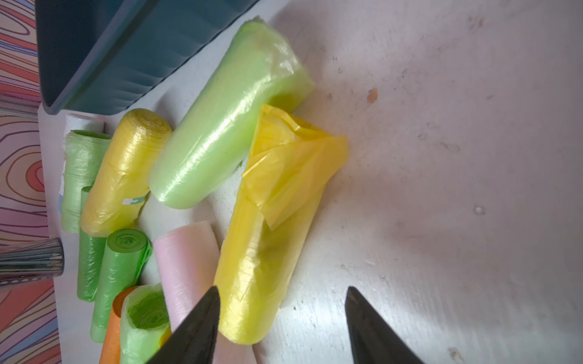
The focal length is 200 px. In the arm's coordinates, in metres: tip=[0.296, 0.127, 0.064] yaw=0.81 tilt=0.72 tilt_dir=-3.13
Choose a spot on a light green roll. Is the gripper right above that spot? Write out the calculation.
Light green roll: at (260, 75)
Going straight down, the gripper lands at: (324, 262)
Error right in the image ≈ -0.023 m
Error up in the image ≈ 0.109 m
Image right, in the arm's axes = (cos(yaw), sin(yaw)) = (cos(0.81), sin(0.81)) = (0.689, 0.724)
Image up, in the arm's axes = (-sin(yaw), cos(yaw)) = (-0.724, 0.689)
Move = error right × image right + error up × image up = -0.023 × (0.689, 0.724) + 0.109 × (-0.724, 0.689) = (-0.095, 0.058) m
New position = tip + move = (0.296, 0.127) + (-0.095, 0.058) = (0.201, 0.185) m
Length of the move = √((-0.095)² + 0.058²) = 0.111 m
Lined up (within 0.02 m)? 0.111 ≥ 0.02, so no
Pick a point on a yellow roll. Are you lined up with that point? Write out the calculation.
Yellow roll: at (116, 199)
Going straight down, the gripper lands at: (324, 262)
Error right in the image ≈ -0.227 m
Error up in the image ≈ 0.035 m
Image right, in the arm's axes = (cos(yaw), sin(yaw)) = (cos(0.81), sin(0.81)) = (0.689, 0.724)
Image up, in the arm's axes = (-sin(yaw), cos(yaw)) = (-0.724, 0.689)
Move = error right × image right + error up × image up = -0.227 × (0.689, 0.724) + 0.035 × (-0.724, 0.689) = (-0.182, -0.140) m
New position = tip + move = (0.296, 0.127) + (-0.182, -0.140) = (0.114, -0.013) m
Length of the move = √((-0.182)² + (-0.140)²) = 0.230 m
Lined up (within 0.02 m)? 0.230 ≥ 0.02, so no
